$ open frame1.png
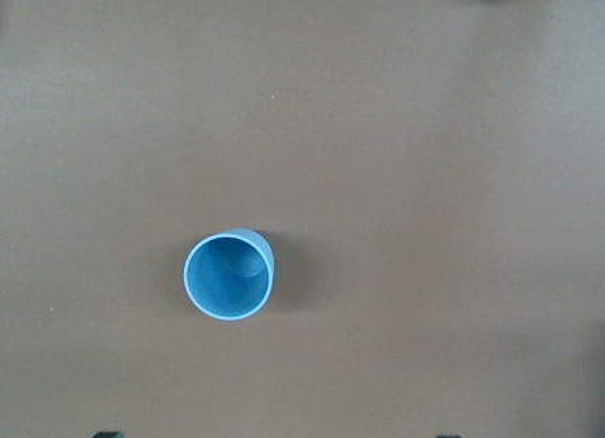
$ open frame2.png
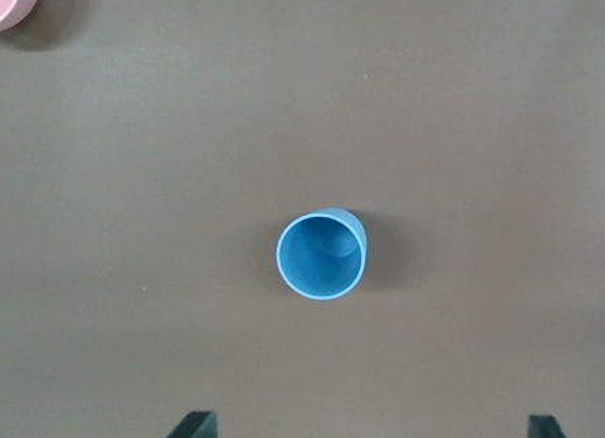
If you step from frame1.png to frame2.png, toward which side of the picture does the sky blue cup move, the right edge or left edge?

right edge

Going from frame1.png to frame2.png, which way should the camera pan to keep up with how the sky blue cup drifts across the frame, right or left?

right

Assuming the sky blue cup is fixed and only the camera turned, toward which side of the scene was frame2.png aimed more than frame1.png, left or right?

left

